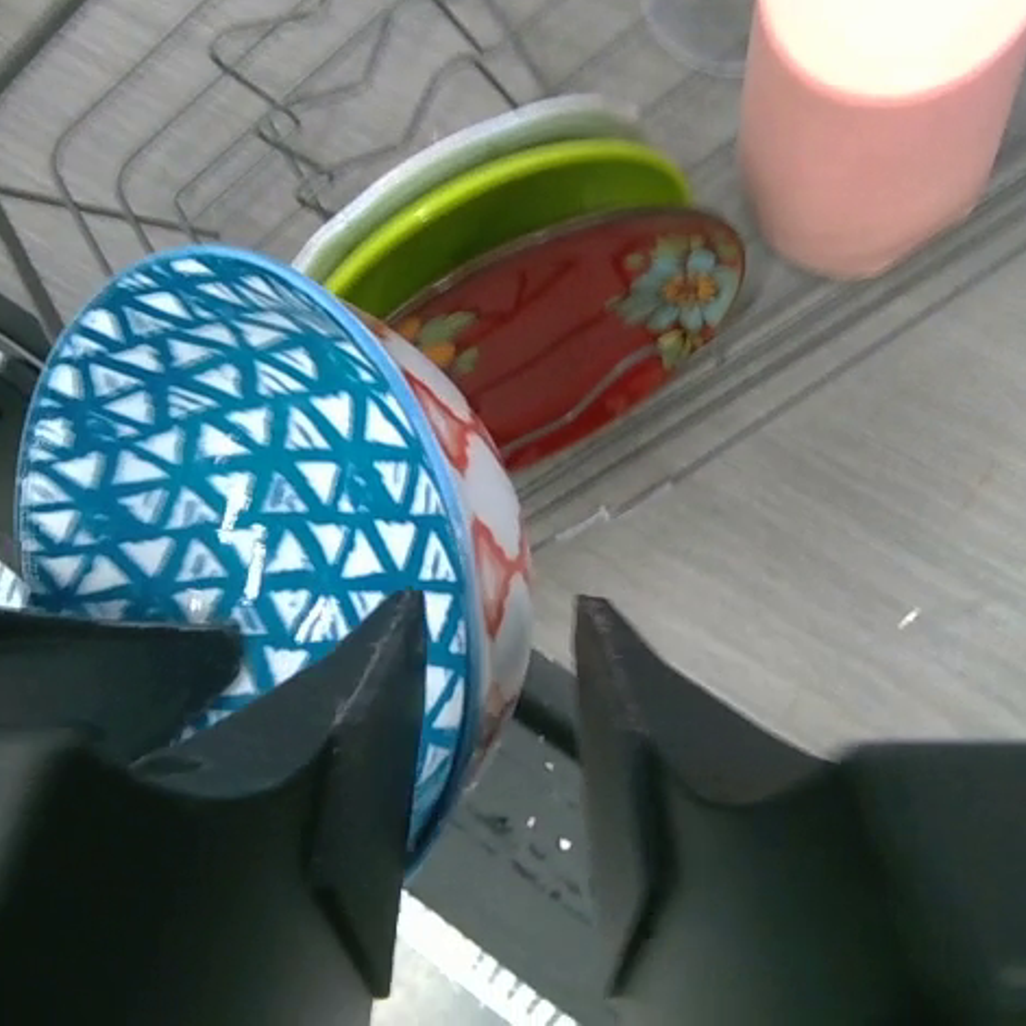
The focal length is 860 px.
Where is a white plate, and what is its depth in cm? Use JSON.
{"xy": [580, 116], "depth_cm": 23.9}
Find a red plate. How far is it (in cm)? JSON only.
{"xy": [565, 327], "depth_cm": 28.6}
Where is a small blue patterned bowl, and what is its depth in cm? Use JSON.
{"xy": [231, 458], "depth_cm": 19.6}
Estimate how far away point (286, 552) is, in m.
0.196
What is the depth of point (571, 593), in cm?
37.2
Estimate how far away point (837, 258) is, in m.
0.289
